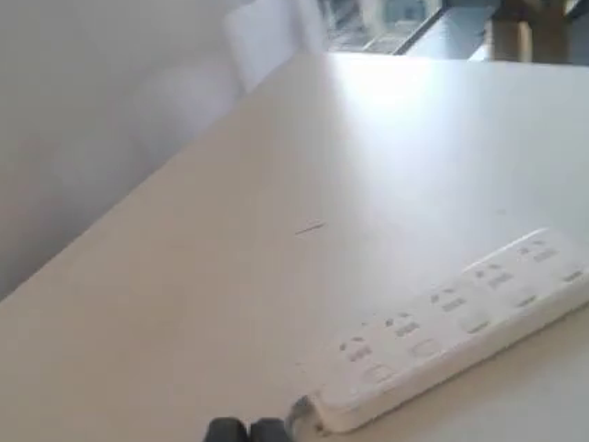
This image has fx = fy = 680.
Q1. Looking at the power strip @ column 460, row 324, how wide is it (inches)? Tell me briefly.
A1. To grasp the power strip @ column 460, row 324, the gripper must open about 2.5 inches.

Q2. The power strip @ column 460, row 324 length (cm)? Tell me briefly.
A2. Tip to tip, the power strip @ column 460, row 324 measures about 23.2 centimetres.

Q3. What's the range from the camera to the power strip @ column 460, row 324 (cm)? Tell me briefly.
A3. In this image, the depth of the power strip @ column 460, row 324 is roughly 48.9 centimetres.

